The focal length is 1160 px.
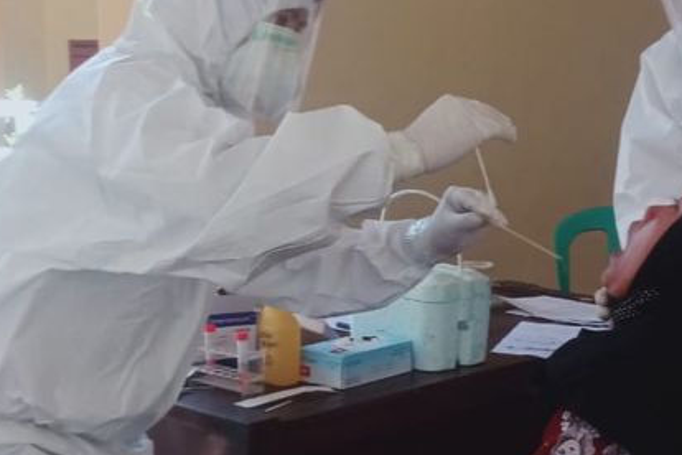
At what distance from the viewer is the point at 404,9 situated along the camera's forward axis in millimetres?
3132

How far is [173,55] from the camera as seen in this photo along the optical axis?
1.49 metres

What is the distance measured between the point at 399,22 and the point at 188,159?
1.91 meters

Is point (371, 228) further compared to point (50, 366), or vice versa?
point (371, 228)

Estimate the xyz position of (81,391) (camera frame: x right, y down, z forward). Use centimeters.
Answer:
(-32, 20, 144)

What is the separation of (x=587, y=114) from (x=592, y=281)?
57 centimetres

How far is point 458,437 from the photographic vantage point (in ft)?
6.99

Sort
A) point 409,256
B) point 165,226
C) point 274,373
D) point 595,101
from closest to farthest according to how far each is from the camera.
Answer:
point 165,226 < point 409,256 < point 274,373 < point 595,101

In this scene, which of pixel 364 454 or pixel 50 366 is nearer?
pixel 50 366

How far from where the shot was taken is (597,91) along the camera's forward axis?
3.72m

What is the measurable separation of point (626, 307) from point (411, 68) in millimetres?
1910

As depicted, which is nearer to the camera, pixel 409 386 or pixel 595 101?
pixel 409 386

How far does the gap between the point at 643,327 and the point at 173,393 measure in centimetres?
63

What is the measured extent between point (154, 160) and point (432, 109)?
364 mm

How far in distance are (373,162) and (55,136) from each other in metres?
0.38

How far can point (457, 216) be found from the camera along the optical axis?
5.02 feet

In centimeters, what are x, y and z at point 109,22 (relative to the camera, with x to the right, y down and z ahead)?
(-55, -49, 282)

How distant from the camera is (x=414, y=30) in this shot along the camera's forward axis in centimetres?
316

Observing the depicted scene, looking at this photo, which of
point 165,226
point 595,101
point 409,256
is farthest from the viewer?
point 595,101

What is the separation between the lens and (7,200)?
1423mm

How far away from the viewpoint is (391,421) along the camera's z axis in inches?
77.1

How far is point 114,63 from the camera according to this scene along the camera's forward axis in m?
1.44

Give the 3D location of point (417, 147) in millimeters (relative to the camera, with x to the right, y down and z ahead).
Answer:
(93, -97, 1401)
